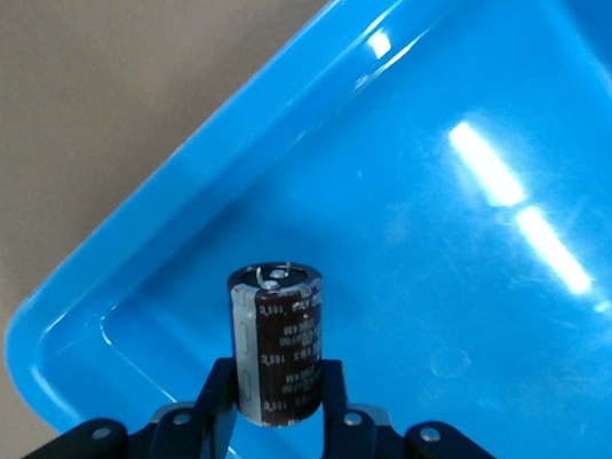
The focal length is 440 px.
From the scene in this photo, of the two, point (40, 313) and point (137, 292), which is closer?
point (40, 313)

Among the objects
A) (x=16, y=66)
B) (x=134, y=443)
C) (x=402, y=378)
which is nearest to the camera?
(x=134, y=443)

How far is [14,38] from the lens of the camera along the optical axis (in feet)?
0.514

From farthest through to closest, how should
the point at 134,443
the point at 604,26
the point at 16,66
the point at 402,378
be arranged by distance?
the point at 402,378 > the point at 16,66 > the point at 604,26 > the point at 134,443

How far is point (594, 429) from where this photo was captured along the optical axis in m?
0.195

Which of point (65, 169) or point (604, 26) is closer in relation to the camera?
point (604, 26)

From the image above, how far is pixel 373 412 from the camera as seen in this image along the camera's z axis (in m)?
0.129

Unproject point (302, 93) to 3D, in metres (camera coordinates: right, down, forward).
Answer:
(-0.001, -0.038, 0.125)

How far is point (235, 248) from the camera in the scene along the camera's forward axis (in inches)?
6.87

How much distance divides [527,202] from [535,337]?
5.9 cm

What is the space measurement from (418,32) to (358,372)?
13.6 centimetres

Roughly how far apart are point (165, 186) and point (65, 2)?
7.8 cm

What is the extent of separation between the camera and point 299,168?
0.163m

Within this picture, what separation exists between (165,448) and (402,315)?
0.355 ft

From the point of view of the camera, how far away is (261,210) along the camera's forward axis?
0.169m

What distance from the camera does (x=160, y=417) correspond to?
12.5cm

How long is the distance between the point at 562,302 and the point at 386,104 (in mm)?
106

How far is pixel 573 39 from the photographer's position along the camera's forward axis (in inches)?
5.69

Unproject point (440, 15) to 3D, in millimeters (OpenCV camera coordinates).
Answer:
(44, -70, 144)

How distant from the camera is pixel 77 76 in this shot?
0.525 feet

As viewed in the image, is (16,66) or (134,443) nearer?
(134,443)

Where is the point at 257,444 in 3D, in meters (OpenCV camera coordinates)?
(-0.023, 0.102, 0.208)

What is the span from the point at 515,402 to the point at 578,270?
65mm
